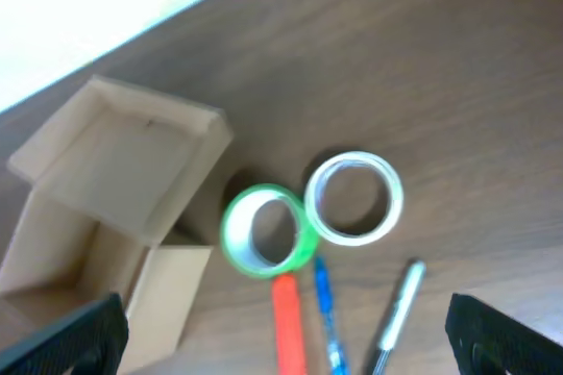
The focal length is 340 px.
Question: How much reach is still needed along the approach axis to get level with the blue pen? Report lengths in millimeters. Digits only.
Answer: 195

Question: which way to nudge the arm for the green tape roll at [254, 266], left or right
Answer: left

Question: In which lateral direction, left or right, does the blue pen sit relative to the gripper?
Answer: right

Question: Would moving the gripper 400 millimeters in its pointing direction leave it still before the green tape roll? Answer yes or no.
Answer: No

